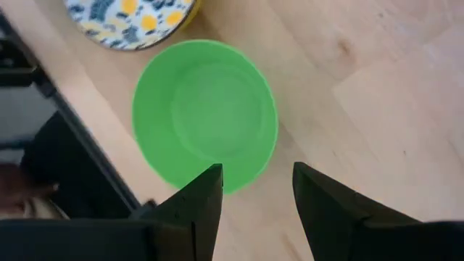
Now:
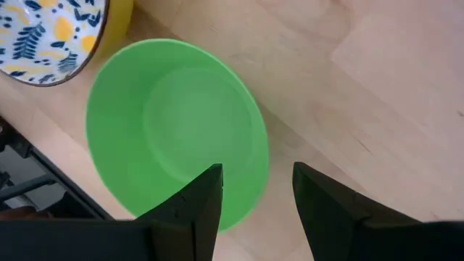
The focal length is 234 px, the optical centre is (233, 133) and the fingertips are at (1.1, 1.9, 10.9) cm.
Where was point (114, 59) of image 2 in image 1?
[176, 47]
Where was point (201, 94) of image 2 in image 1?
[228, 89]
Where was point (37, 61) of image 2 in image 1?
[106, 24]
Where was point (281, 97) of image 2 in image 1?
[289, 108]
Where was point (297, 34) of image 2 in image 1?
[314, 66]
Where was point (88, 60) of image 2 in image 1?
[162, 41]
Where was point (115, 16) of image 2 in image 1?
[191, 14]
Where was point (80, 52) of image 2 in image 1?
[141, 28]
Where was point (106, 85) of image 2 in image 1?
[163, 64]
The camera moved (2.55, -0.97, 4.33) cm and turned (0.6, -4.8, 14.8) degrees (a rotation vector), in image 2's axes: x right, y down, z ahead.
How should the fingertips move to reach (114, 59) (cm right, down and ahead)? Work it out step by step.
Same point in image 1: (176, 47)
Lens distortion: small
Without the rotation = (176, 47) rotated by (-0.6, 4.8, -14.8) degrees = (177, 66)
Disparity in x = 177 - 114 = 63 px
Pixels from centre = 177 - 233 = -56 px
Depth = (focal length * move right - pixels from centre * move ahead) / disparity = (234 * 2.55 - (-56) * 4.33) / 63 = (596.7 - (-242.48)) / 63 = 839.18 / 63 = 13.3 cm
Right of the camera = (x - centre x) * depth / focal length = (114 - 233) * 13.3 / 234 = -6.8 cm
Down from the camera = (y - centre y) * depth / focal length = (59 - 133) * 13.3 / 234 = -4.2 cm
Offset = (right, down, depth) - fingertips = (-6.8, -4.2, 13.3) - (1.1, 1.9, 10.9) = (-7.9, -6.1, 2.4) cm
Would the fingertips close on that exact spot? no
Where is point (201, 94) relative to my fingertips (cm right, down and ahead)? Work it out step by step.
Same point in image 1: (228, 89)
Lens distortion: small
Without the rotation = (228, 89) rotated by (-0.6, 4.8, -14.8) degrees = (237, 92)
Disparity in x = 237 - 201 = 36 px
Pixels from centre = 237 - 233 = 4 px
Depth = (focal length * move right - pixels from centre * move ahead) / disparity = (234 * 2.55 - 4 * 4.33) / 36 = (596.7 - 17.32) / 36 = 579.38 / 36 = 16.1 cm
Right of the camera = (x - centre x) * depth / focal length = (201 - 233) * 16.1 / 234 = -2.2 cm
Down from the camera = (y - centre y) * depth / focal length = (94 - 133) * 16.1 / 234 = -2.7 cm
Offset = (right, down, depth) - fingertips = (-2.2, -2.7, 16.1) - (1.1, 1.9, 10.9) = (-3.3, -4.6, 5.2) cm
Would the fingertips close on that exact spot? no
